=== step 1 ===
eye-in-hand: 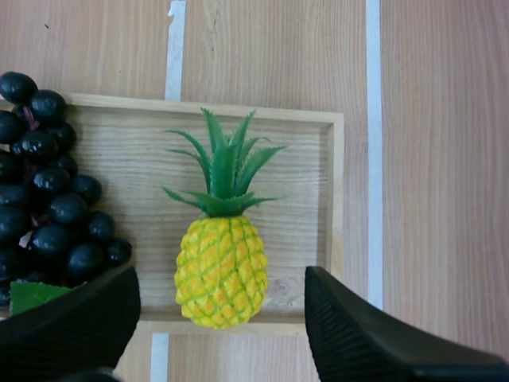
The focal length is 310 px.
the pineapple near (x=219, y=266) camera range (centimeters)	17.1
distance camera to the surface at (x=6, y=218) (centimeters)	16.7
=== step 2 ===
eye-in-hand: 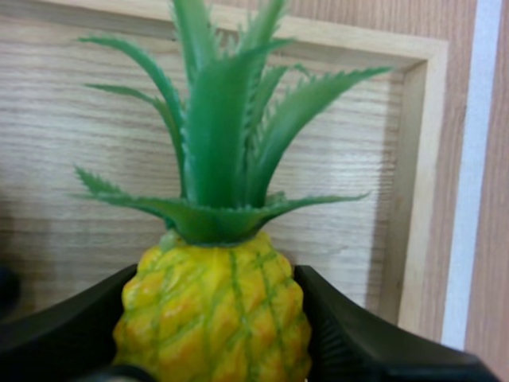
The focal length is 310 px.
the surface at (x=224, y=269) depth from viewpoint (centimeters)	8.2
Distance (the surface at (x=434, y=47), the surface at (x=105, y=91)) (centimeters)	12.6
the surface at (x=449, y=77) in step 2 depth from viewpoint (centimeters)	14.0
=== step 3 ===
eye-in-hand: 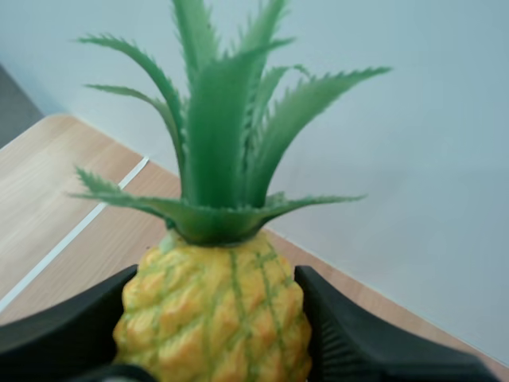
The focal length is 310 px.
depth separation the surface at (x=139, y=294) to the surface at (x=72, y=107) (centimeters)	44.5
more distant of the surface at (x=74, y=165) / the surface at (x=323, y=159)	surface at (x=74, y=165)
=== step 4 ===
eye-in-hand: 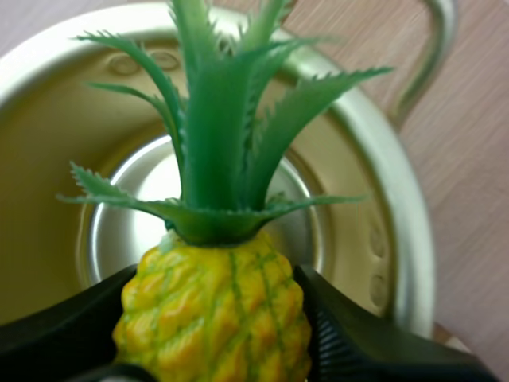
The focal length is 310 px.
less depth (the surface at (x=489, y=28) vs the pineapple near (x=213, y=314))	pineapple near (x=213, y=314)
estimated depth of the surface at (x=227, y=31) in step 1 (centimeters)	25.2
